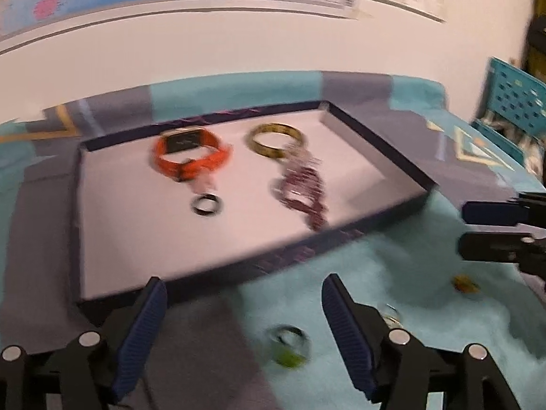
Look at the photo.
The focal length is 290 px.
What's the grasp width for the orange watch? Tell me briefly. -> The orange watch has a width of 7.3 cm.
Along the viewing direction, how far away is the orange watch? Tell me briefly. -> From the viewpoint of this photo, the orange watch is 28.7 cm away.
